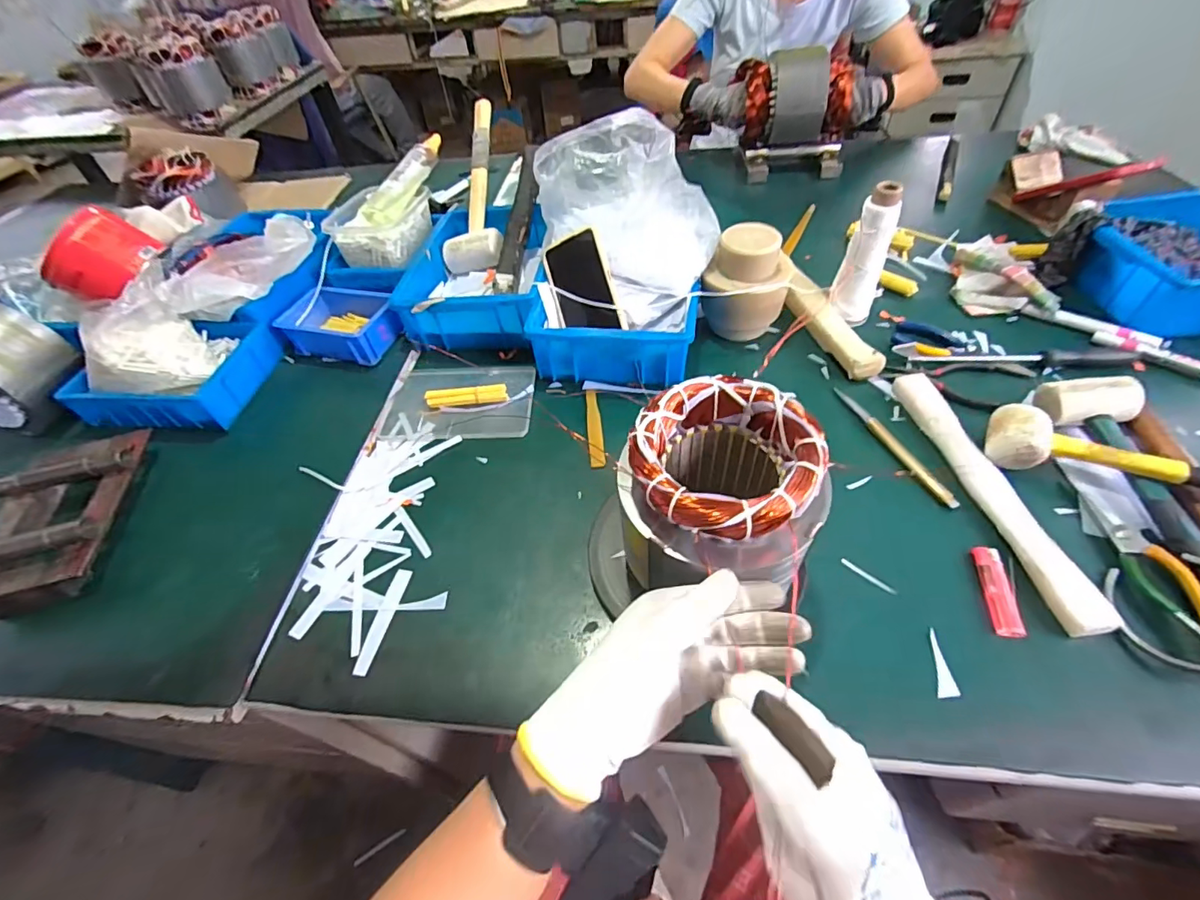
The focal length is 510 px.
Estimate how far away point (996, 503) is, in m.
0.489
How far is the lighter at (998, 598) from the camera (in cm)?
43.8
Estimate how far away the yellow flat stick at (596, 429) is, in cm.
59.6
